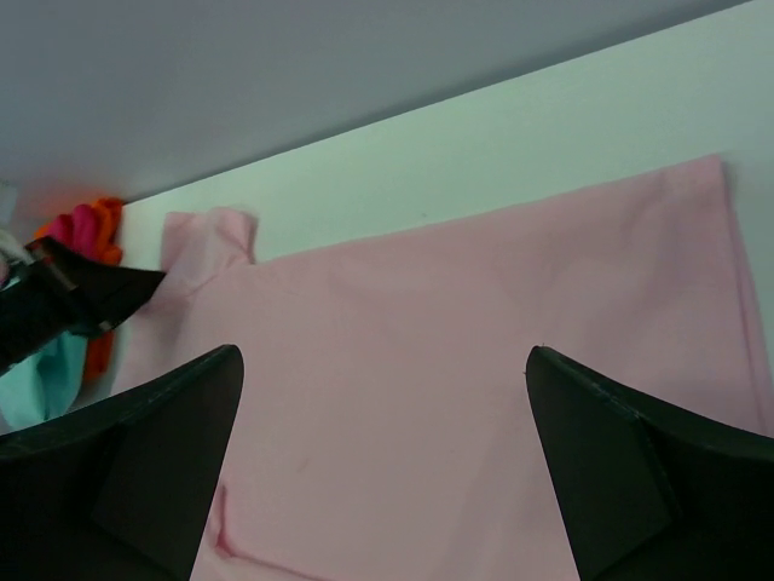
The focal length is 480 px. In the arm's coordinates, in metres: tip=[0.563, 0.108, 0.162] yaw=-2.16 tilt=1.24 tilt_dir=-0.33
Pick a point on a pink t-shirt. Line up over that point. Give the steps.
Pink t-shirt: at (385, 460)
Going straight down, the gripper lands at: (539, 384)
Gap right in the image ≈ -0.107 m
Gap up in the image ≈ -0.044 m
Image right, in the arm's axes = (cos(yaw), sin(yaw)) = (cos(-2.16), sin(-2.16)) = (-0.556, -0.831)
Image up, in the arm's axes = (-sin(yaw), cos(yaw)) = (0.831, -0.556)
Move = gap right × image right + gap up × image up = -0.107 × (-0.556, -0.831) + (-0.044) × (0.831, -0.556) = (0.023, 0.113) m
Goal = tip + move = (0.563, 0.108) + (0.023, 0.113) = (0.586, 0.221) m
Length of the move = √(0.023² + 0.113²) = 0.115 m
Lined up before the move (within 0.02 m)? 0.115 ≥ 0.02, so no
